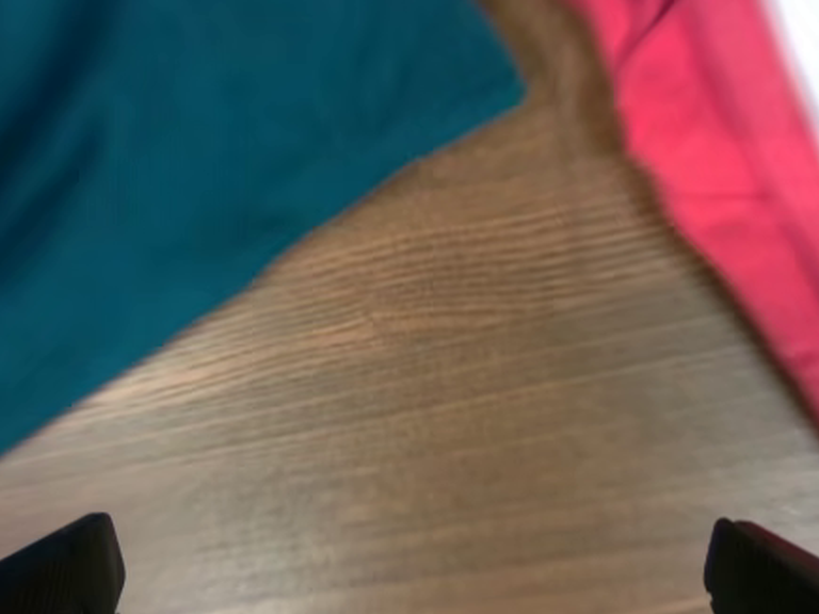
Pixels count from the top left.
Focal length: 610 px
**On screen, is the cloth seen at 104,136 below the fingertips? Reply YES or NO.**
NO.

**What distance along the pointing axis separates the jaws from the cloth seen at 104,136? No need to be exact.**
6 in.

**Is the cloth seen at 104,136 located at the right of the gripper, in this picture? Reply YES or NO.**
NO.

